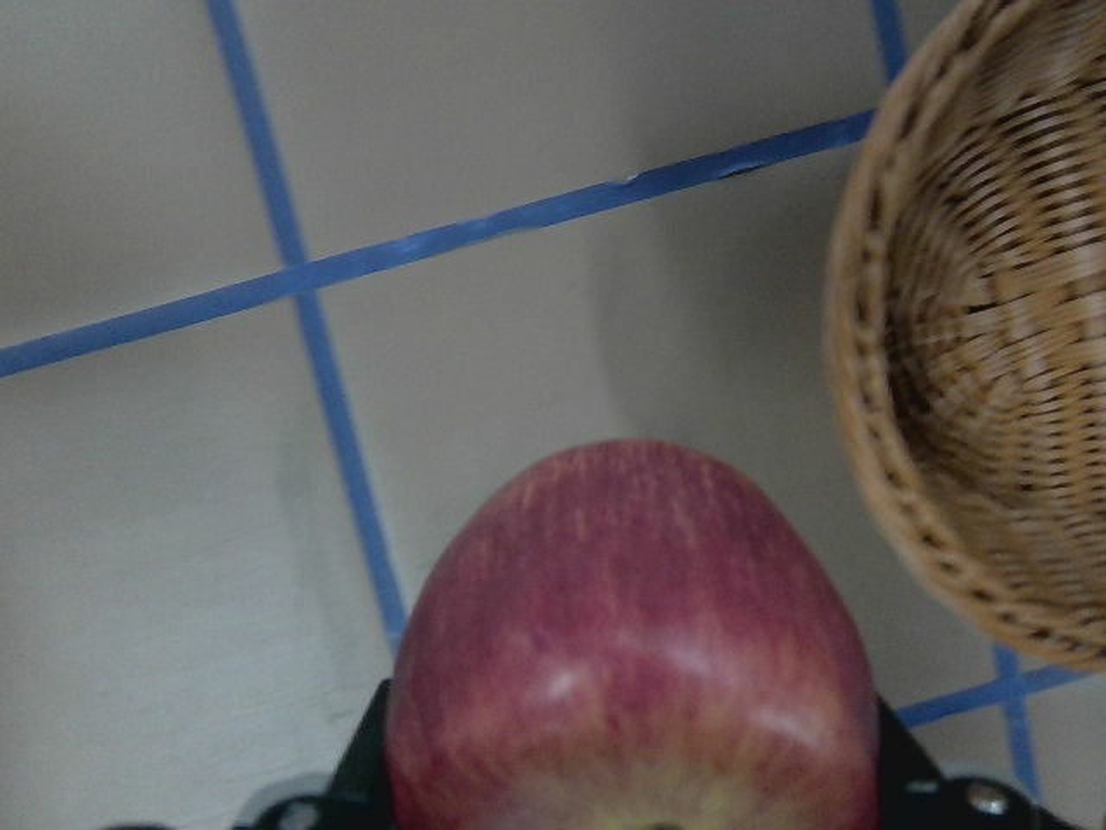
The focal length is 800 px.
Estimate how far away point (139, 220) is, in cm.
29.2
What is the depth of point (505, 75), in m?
0.291
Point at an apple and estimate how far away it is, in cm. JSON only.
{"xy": [631, 656], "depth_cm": 12.1}
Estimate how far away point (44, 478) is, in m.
0.303
